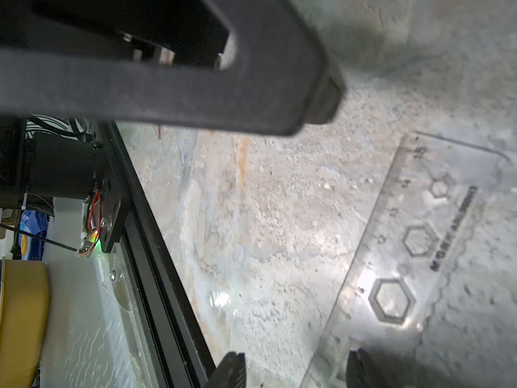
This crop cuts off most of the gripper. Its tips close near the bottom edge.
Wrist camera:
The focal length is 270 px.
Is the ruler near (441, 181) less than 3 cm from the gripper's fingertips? no
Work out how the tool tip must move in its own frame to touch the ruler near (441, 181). 4.4 cm right / 5.9 cm up / 1.5 cm forward
